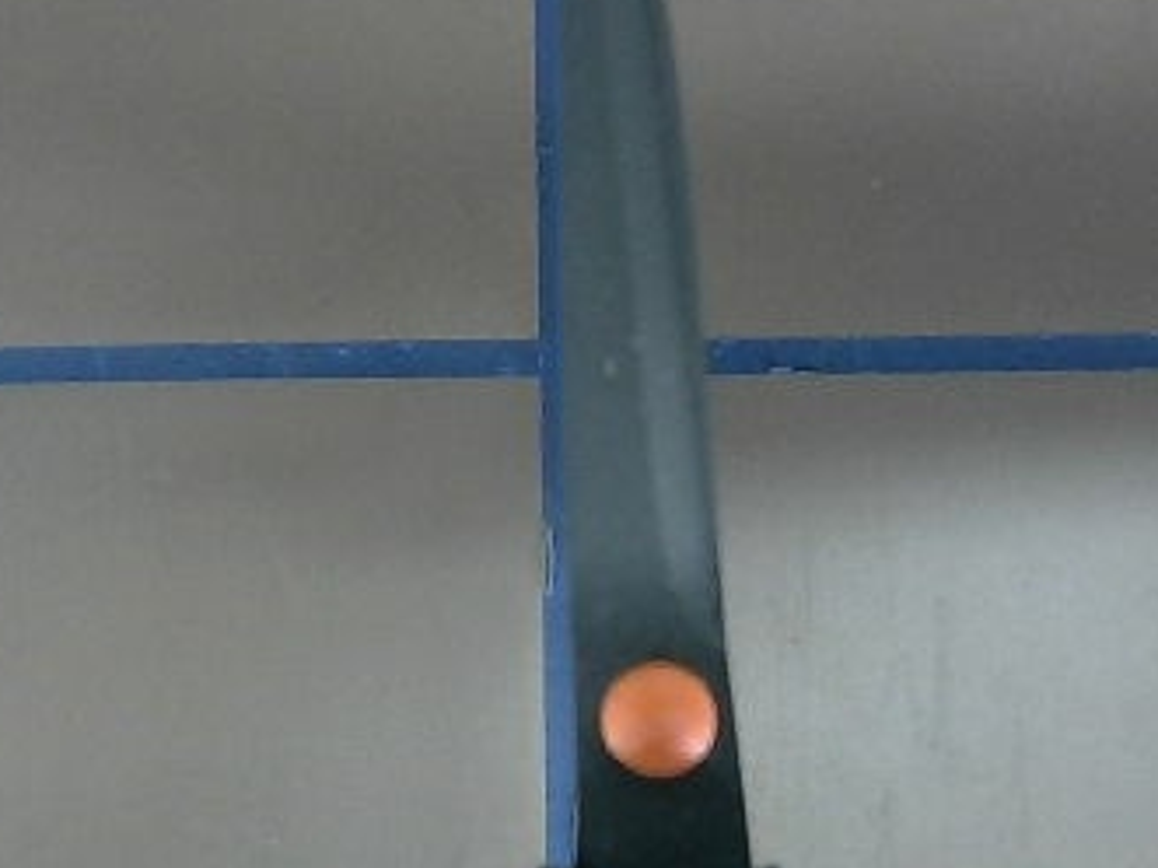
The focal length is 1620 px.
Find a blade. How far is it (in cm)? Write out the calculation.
Position in the image: (659, 841)
Endpoints: (560, 370), (706, 358)
Apparent size = √((706 − 560)² + (370 − 358)²) = 146 px
True size ≈ 1.3 cm
Distance = focal length × true size / apparent size = 1620 × 1.3 / 146 = 14.4 cm
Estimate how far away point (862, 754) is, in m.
0.45
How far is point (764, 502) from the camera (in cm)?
44.3
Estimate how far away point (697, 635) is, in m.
0.14
